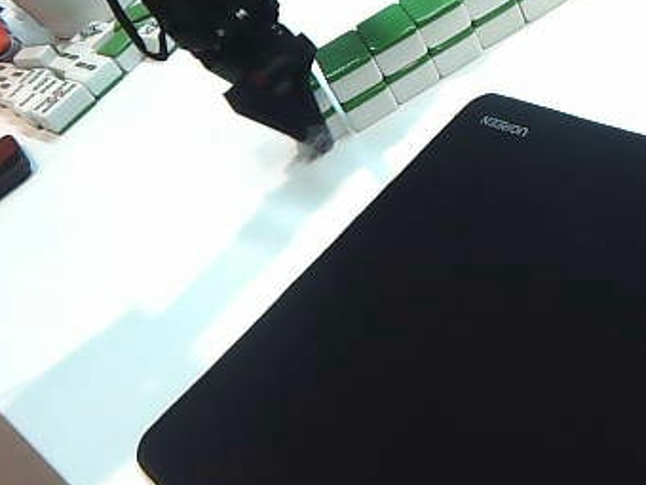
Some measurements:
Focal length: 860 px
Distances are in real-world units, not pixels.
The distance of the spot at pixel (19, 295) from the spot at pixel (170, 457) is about 233 mm.
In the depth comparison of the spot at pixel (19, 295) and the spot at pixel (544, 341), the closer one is the spot at pixel (544, 341).
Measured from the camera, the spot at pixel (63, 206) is 682 mm away.
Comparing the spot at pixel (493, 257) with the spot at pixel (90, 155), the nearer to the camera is the spot at pixel (493, 257).
